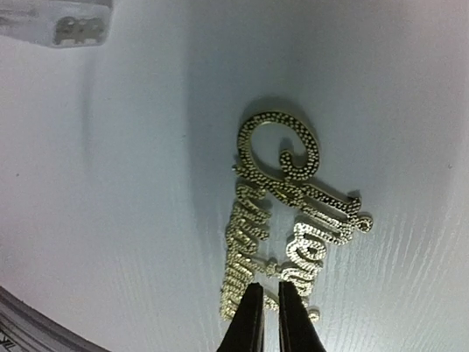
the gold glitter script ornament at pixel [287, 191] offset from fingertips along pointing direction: 3.6 centimeters
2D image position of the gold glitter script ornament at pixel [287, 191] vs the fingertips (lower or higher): higher
